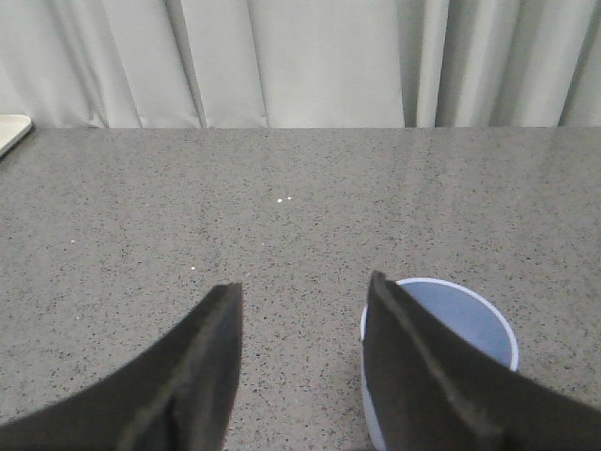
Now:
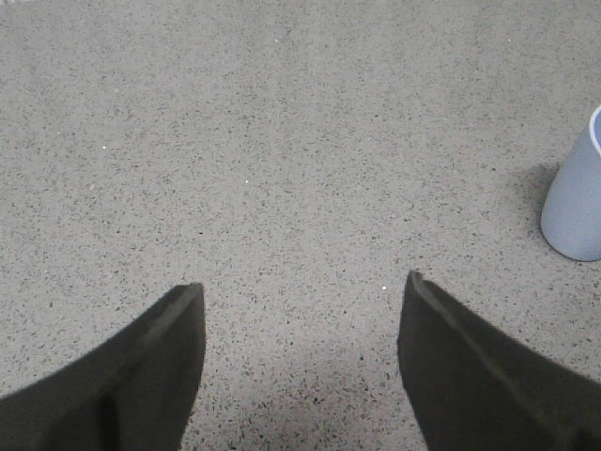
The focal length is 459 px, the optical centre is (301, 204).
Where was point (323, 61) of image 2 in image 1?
[470, 202]
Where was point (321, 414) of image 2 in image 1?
out of view
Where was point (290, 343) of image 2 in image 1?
out of view
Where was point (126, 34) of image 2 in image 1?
[293, 160]
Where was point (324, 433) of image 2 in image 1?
out of view
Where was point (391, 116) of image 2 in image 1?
[543, 260]
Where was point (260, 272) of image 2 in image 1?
hidden
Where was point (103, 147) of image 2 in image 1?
[262, 243]
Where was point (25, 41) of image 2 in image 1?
[212, 155]
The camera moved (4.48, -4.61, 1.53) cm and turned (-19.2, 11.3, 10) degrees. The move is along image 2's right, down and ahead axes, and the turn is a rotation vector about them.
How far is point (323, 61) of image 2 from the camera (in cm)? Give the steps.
Match in image 1: (470, 202)
Lens distortion: small
Without the rotation = (470, 202) rotated by (19.2, -11.3, -10) degrees = (364, 24)
Parallax in x = 364 - 323 = 41 px
Pixels from centre = 364 - 301 = 63 px
Depth = (focal length * move right - pixels from centre * move ahead) / parallax = (459 * 4.48 - 63 * 1.53) / 41 = (2056.32 - 96.39) / 41 = 1959.93 / 41 = 47.8 cm
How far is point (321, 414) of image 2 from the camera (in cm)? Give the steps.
Match in image 1: out of view, so can't triangulate
Depth by eye ~ 29.1 cm
